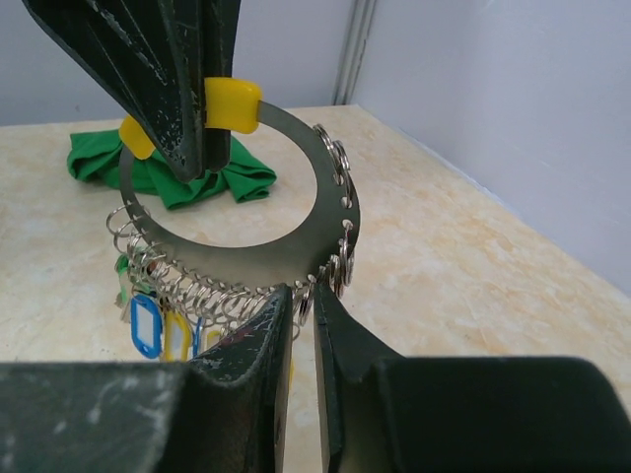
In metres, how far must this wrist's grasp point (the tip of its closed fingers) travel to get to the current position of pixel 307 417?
0.189

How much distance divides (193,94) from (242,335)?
0.269 ft

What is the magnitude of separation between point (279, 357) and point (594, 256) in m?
0.579

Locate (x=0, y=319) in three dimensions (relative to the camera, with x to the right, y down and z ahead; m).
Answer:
(-0.258, 0.066, 0.312)

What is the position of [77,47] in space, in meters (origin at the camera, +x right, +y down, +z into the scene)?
(-0.081, -0.065, 0.130)

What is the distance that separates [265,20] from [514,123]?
45.9cm

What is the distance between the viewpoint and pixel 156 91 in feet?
0.429

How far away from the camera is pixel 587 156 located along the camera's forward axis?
0.506 metres

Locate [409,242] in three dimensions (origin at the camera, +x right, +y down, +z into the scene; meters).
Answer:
(0.120, 0.004, 0.494)

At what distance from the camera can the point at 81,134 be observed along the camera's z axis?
1.675 ft

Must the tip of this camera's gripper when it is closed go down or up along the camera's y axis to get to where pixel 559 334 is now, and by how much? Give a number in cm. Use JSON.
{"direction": "down", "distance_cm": 8.3}

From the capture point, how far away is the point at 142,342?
0.727ft

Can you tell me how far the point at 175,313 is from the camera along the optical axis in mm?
207

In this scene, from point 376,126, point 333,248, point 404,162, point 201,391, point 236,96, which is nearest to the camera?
point 201,391

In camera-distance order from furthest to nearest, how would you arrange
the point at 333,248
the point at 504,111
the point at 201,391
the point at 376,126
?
the point at 376,126 > the point at 504,111 > the point at 333,248 > the point at 201,391

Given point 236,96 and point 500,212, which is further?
point 500,212

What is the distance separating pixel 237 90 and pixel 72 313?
0.971ft

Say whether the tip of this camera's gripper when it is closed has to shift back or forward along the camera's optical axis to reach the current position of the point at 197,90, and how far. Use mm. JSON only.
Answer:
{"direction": "back", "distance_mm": 22}

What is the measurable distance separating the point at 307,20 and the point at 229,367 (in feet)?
2.590

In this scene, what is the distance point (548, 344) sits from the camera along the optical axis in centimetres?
40.1

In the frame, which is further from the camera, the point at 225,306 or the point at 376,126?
the point at 376,126

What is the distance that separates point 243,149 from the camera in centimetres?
54.2

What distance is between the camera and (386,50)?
758 mm

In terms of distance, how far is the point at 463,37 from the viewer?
618mm

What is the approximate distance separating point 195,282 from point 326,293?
0.090 metres

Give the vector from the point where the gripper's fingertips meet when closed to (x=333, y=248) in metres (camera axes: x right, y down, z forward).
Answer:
(0.011, -0.017, 0.002)

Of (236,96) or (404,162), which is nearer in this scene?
(236,96)
